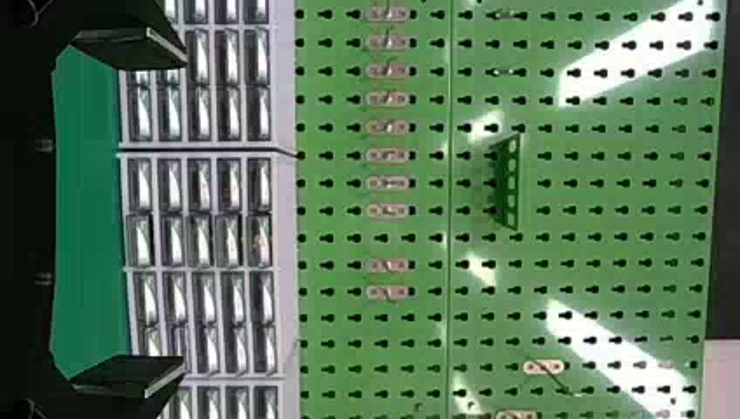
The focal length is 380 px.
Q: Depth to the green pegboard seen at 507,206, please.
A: About 654 millimeters from the camera.
